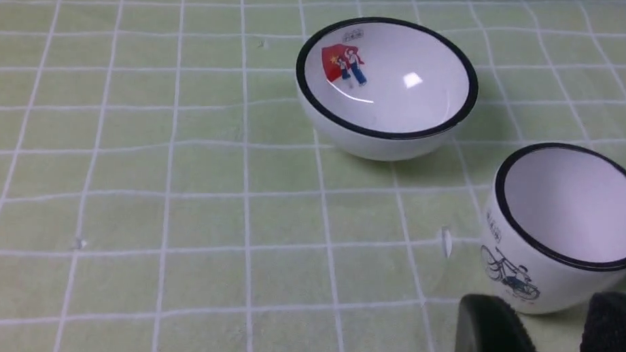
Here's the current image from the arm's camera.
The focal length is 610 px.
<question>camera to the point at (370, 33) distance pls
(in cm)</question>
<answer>It's about 41.2 centimeters away.</answer>
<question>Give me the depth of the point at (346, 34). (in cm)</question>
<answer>Depth: 40.8 centimeters.</answer>
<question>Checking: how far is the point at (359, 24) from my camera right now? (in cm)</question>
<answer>Somewhere near 40.7 centimeters.</answer>
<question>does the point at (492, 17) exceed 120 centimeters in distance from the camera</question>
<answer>No.</answer>
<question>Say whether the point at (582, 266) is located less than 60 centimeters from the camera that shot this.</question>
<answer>Yes.</answer>
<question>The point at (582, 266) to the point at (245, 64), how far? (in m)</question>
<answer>0.273 meters or so.</answer>
